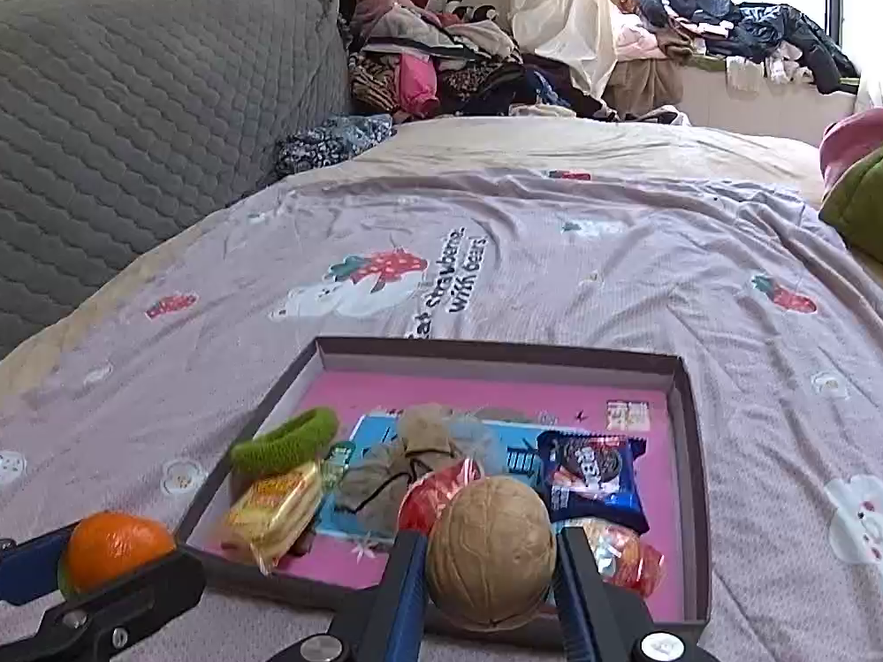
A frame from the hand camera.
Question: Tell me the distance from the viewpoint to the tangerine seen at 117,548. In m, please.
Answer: about 0.125 metres

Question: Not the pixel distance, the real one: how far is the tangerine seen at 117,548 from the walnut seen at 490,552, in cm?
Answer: about 11.1 centimetres

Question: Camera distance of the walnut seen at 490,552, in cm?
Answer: about 10.3 centimetres

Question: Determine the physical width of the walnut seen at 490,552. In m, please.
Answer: about 0.026 metres

